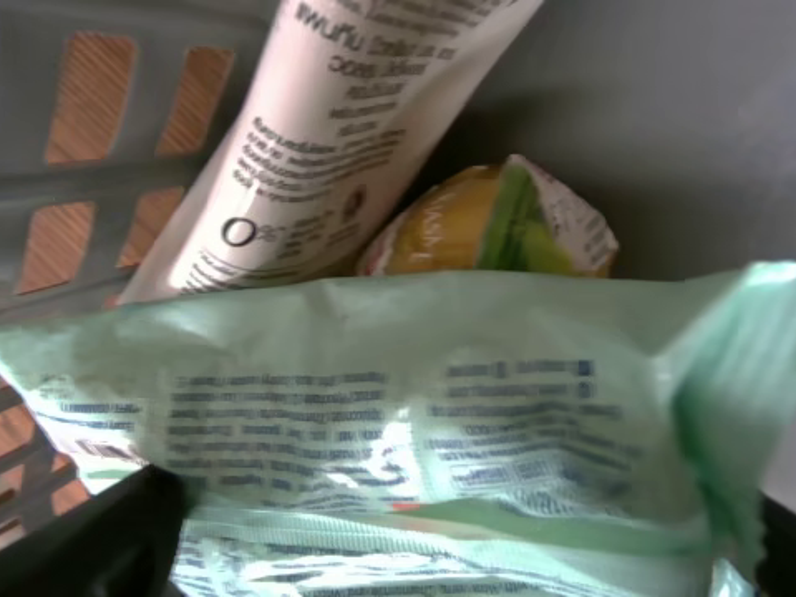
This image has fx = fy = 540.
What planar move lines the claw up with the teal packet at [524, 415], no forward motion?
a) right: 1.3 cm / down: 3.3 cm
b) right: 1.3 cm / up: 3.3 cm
b
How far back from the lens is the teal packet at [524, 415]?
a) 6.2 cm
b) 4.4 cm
a
